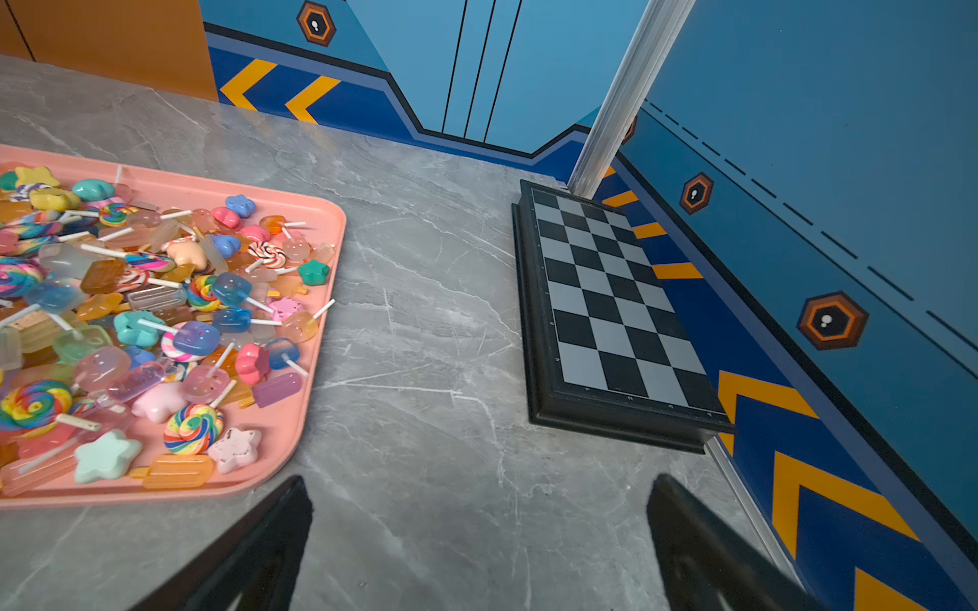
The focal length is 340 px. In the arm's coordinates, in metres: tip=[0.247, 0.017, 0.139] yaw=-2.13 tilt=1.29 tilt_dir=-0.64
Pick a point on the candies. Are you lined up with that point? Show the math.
Candies: pixel (132, 316)
Spot straight below the gripper: (417, 586)
Offset right in the picture: about -0.190 m
Offset up in the picture: about 0.105 m
Picture right, in the arm's axes = (cos(yaw), sin(yaw)) = (cos(-2.13), sin(-2.13)) = (-0.531, -0.848)
Picture up, in the arm's axes = (-sin(yaw), cos(yaw)) = (0.848, -0.531)
Move = offset right * picture right + offset up * picture up = -0.190 * (-0.531, -0.848) + 0.105 * (0.848, -0.531) = (0.190, 0.105) m
Target = tip + move = (0.247, 0.017) + (0.190, 0.105) = (0.437, 0.122) m
Length of the move = sqrt(0.190^2 + 0.105^2) = 0.217 m
Lined up (within 0.02 m)? 0.217 >= 0.02, so no
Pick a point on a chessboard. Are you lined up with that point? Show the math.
Chessboard: pixel (607, 296)
Spot straight below the gripper: (417, 586)
Offset right in the picture: about 0.155 m
Offset up in the picture: about 0.215 m
Picture right, in the arm's axes = (cos(yaw), sin(yaw)) = (cos(-2.13), sin(-2.13)) = (-0.531, -0.848)
Picture up, in the arm's axes = (-sin(yaw), cos(yaw)) = (0.848, -0.531)
Move = offset right * picture right + offset up * picture up = 0.155 * (-0.531, -0.848) + 0.215 * (0.848, -0.531) = (0.100, -0.246) m
Target = tip + move = (0.247, 0.017) + (0.100, -0.246) = (0.347, -0.229) m
Length of the move = sqrt(0.100^2 + (-0.246)^2) = 0.266 m
Lined up (within 0.02 m)? 0.266 >= 0.02, so no
